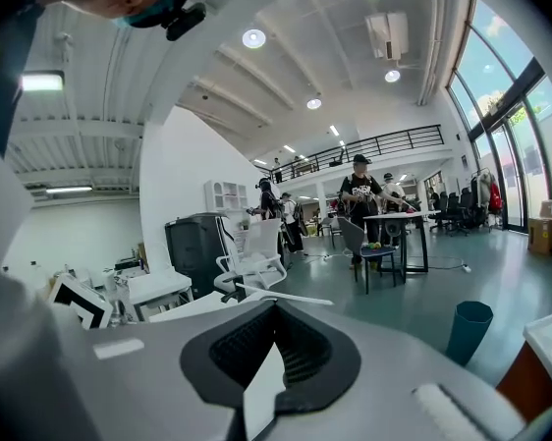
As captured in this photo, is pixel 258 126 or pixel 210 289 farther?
pixel 258 126

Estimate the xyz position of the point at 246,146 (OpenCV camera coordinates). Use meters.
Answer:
(-1.590, -3.939, 7.422)

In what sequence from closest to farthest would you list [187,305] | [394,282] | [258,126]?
[187,305], [394,282], [258,126]

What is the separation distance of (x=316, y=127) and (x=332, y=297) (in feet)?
20.59

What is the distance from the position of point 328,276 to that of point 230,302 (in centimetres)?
157.2

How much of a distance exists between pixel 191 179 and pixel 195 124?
134.5 cm

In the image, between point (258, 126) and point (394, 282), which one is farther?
point (258, 126)

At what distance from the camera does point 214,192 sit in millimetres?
2793

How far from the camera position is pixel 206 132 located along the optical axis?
2.94 m

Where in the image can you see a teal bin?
(469, 333)

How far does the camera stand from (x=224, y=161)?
10.749 feet

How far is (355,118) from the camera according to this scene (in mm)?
4544

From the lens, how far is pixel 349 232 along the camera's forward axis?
136.0 cm

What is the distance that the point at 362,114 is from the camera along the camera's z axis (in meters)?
4.34

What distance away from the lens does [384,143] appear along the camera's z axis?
408.2cm

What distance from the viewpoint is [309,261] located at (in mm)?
2690

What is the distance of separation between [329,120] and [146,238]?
662.8 centimetres

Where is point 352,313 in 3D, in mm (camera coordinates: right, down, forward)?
(622, 755, 999)
